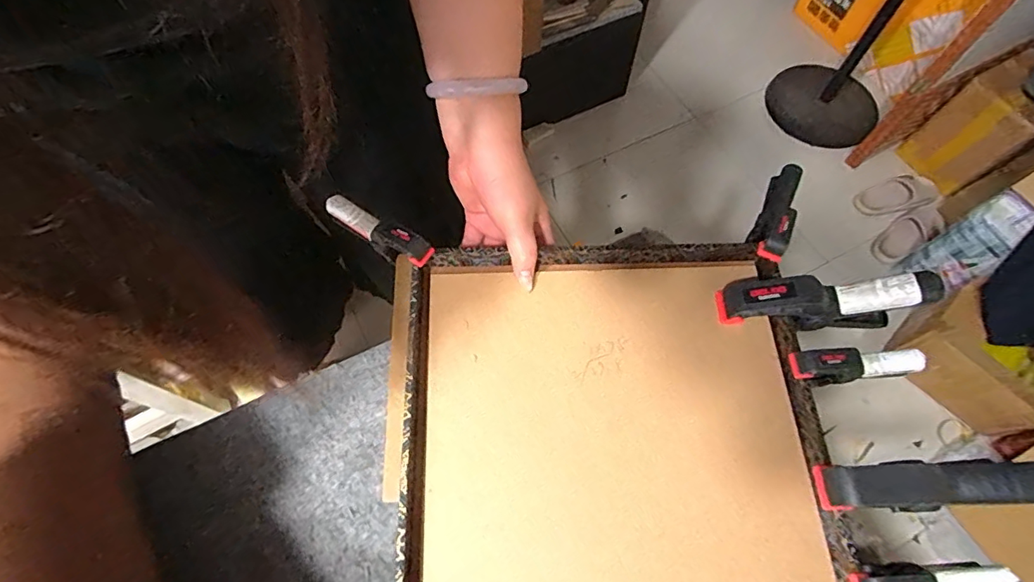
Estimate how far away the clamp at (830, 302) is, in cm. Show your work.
Opposite edges: (716, 303), (943, 296)
Actual span ~ 19.5 cm
Span in the image = sqrt((943 - 716)**2 + (303 - 296)**2) = 227 px
Focal length ~ 500 px
Depth = focal length * actual span / span in the image = 500 * 19.5 / 227 = 43.0 cm
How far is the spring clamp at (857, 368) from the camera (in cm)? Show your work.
Opposite edges: (790, 370), (926, 358)
Actual span ~ 11.2 cm
Span in the image = sqrt((926 - 790)**2 + (370 - 358)**2) = 137 px
Depth = focal length * actual span / span in the image = 500 * 11.2 / 137 = 40.9 cm
